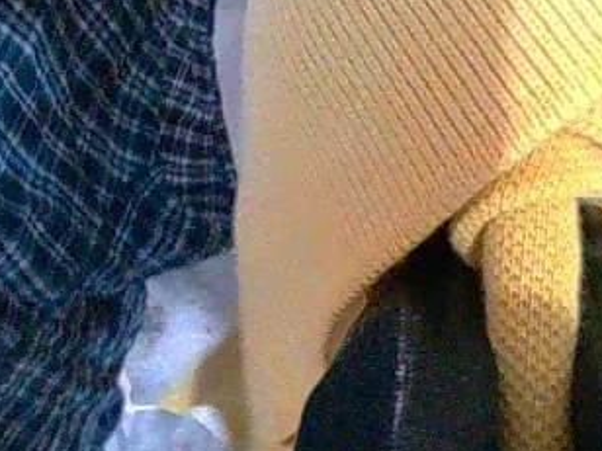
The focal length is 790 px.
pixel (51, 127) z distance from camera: 311 millimetres
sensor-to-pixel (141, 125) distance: 365 millimetres
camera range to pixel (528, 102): 65 millimetres
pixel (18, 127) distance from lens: 293 millimetres
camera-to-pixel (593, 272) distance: 70 millimetres
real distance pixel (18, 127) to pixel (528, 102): 257 millimetres
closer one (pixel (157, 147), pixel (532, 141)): pixel (532, 141)
